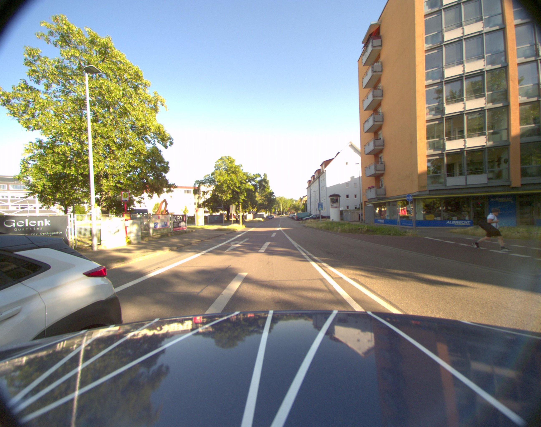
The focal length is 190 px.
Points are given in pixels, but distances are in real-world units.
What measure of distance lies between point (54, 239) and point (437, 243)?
58.6ft

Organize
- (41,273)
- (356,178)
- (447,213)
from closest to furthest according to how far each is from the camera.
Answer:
(41,273), (447,213), (356,178)

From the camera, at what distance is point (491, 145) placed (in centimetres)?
1362

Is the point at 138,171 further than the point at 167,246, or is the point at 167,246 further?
the point at 138,171

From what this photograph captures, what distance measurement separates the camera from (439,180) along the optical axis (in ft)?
51.9

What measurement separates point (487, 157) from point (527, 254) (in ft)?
38.4

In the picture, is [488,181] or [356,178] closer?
[488,181]

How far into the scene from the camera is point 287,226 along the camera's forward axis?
86.0ft

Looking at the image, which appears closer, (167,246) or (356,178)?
(167,246)

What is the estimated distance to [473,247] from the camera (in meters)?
8.12

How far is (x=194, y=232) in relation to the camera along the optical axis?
19.0 meters

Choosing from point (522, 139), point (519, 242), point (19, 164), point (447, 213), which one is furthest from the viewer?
point (447, 213)

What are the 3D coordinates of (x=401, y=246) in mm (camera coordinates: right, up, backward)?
(6594, -1540, -9620)

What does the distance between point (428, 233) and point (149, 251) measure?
1796 cm

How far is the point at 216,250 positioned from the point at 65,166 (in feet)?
32.6

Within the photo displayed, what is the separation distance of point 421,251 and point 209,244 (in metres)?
11.4

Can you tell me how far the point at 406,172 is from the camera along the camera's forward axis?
17.6 m

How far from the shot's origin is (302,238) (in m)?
13.5

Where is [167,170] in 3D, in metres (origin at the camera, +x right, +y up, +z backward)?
(-7.49, 3.21, -13.65)

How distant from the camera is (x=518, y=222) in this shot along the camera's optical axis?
569 inches

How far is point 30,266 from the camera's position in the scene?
143cm

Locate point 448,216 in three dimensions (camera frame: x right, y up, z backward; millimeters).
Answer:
(15737, -91, -16943)

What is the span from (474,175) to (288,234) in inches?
590
